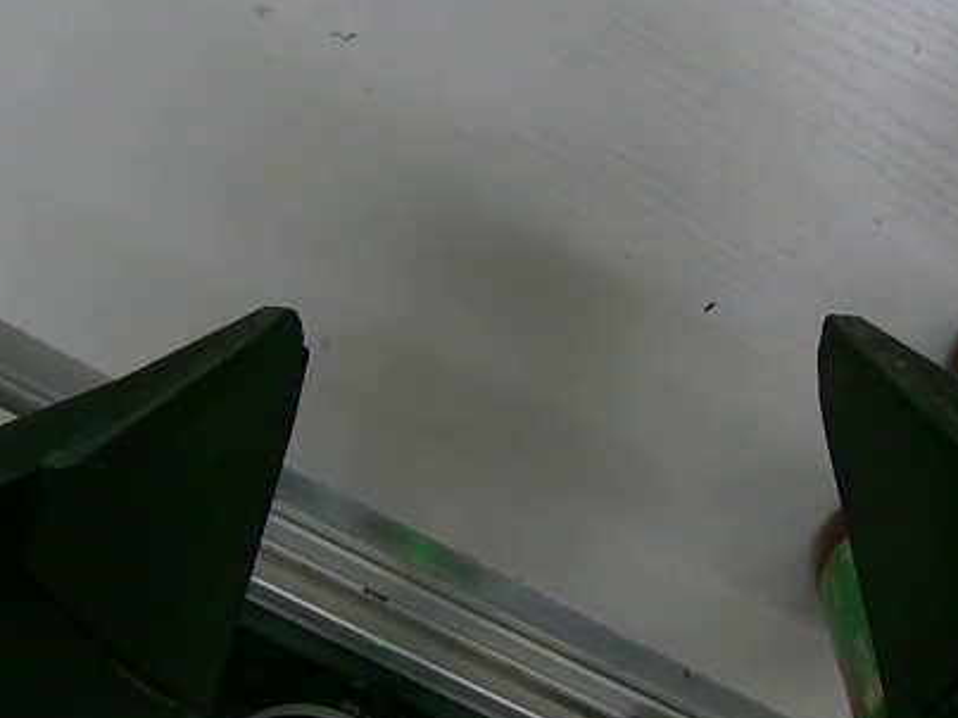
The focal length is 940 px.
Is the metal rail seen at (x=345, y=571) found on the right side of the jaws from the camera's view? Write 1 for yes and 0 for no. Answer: 0
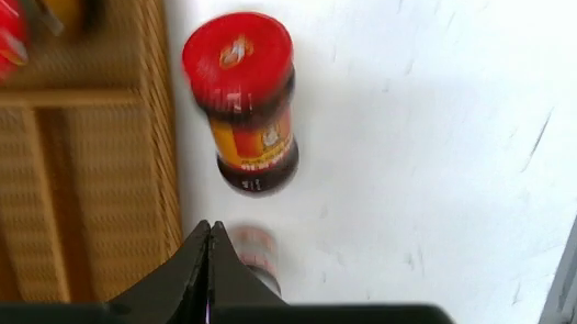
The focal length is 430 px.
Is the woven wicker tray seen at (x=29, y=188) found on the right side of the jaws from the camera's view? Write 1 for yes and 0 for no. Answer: 0
